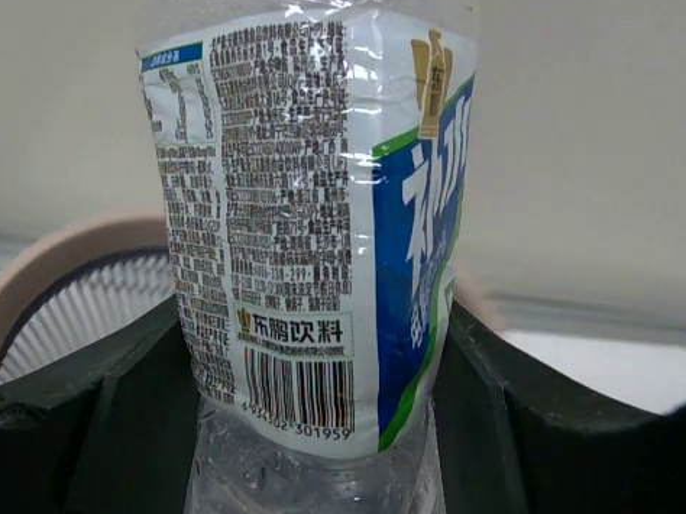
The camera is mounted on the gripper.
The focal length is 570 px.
Operator: How far does the camera sit from the spot at pixel (157, 336)?
Robot: Roughly 4.1 inches
Operator: How far away does the spot at pixel (536, 391) sit from the point where this was shot?
Robot: Roughly 3.2 inches
Operator: Let me know the depth of the spot at pixel (576, 264).
Robot: Roughly 24.7 inches
Operator: Is the spot at pixel (58, 217) nearer the camera than the spot at pixel (130, 411) is? Reply YES or NO.
Robot: NO
Operator: please estimate depth for the spot at pixel (16, 99)
Robot: Roughly 19.6 inches
Operator: What's the 3D distance the spot at pixel (536, 391) to the spot at pixel (157, 336)?
Robot: Roughly 2.6 inches
Operator: Could you estimate how far the spot at pixel (374, 115) is from the camera?
Robot: Roughly 3.4 inches
